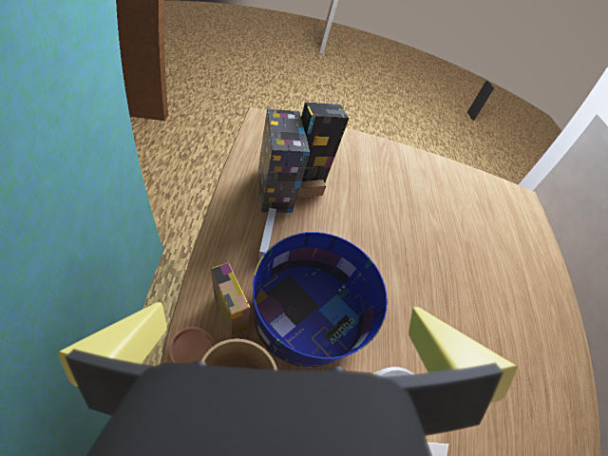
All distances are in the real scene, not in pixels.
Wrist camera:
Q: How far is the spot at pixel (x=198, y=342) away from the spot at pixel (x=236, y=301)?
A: 9.6 centimeters
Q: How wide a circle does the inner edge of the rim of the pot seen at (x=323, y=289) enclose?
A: 15.4 centimeters
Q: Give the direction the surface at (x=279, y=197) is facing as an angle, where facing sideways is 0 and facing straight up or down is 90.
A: 0°
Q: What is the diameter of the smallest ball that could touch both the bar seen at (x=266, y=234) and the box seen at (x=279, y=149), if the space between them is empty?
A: 0.5 centimeters
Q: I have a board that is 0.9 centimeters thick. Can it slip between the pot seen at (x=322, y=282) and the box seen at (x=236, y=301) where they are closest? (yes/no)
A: no
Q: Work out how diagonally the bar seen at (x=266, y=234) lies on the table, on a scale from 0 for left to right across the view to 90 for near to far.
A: 84°
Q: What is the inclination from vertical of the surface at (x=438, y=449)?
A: 90°
